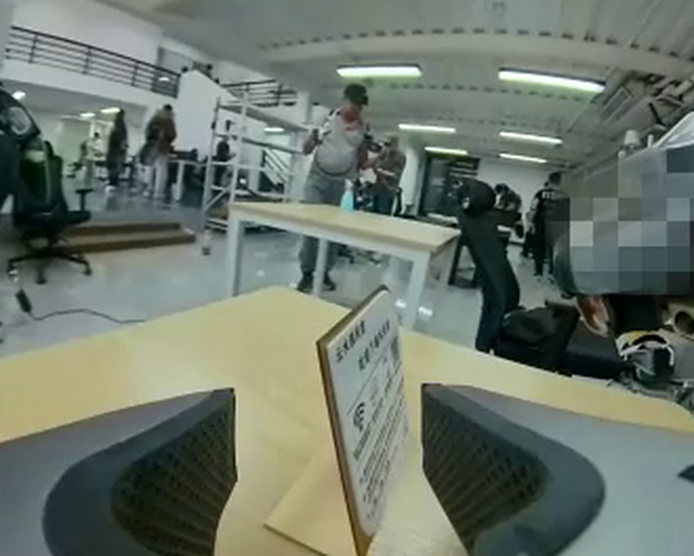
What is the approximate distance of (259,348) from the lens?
0.33 meters

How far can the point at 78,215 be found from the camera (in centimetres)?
192.0

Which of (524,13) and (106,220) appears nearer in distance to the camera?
(524,13)

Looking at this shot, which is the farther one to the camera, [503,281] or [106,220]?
[106,220]

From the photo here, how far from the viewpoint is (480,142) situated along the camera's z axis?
190.02 inches

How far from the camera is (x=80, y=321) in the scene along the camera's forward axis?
1434 mm

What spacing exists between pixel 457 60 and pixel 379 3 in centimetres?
130.5

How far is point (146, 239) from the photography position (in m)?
2.93

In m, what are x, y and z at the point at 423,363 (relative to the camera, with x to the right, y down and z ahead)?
(0.088, 0.099, 0.361)

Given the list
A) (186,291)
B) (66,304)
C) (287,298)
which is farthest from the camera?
(186,291)

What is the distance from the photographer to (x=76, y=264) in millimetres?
2104

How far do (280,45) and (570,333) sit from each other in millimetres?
4662

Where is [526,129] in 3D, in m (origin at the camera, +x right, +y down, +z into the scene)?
(2.972, -2.353, 4.490)

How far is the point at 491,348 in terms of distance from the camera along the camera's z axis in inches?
47.90

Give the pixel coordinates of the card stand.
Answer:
(364,415)

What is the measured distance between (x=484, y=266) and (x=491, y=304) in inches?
6.28

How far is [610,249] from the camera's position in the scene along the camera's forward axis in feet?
0.44

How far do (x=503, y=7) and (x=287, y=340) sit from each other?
349.5 cm
